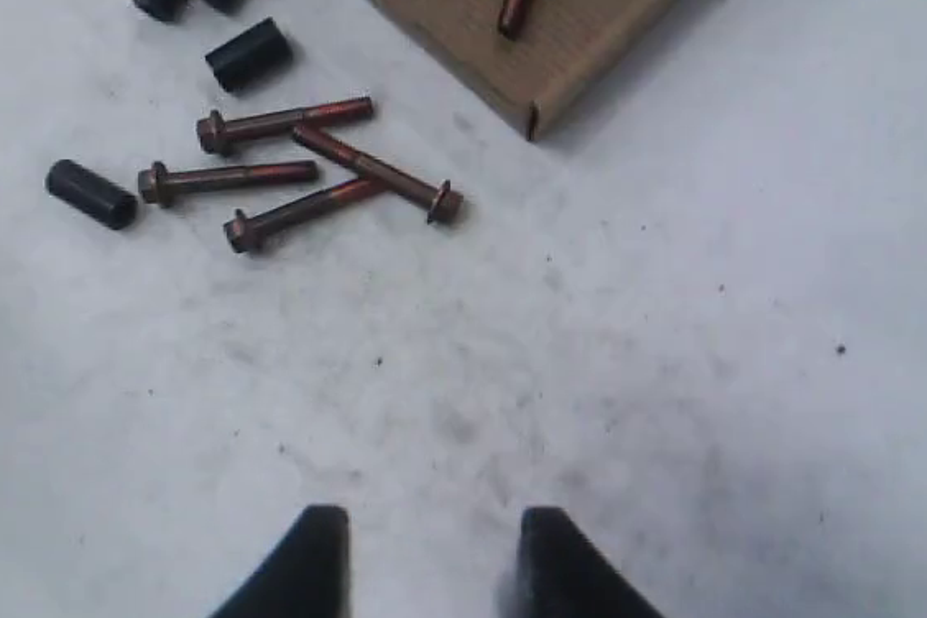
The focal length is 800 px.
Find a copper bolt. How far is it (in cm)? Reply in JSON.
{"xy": [245, 232], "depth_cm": 32.9}
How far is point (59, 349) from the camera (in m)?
0.349
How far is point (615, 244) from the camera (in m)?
0.328
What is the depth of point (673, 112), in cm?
33.0
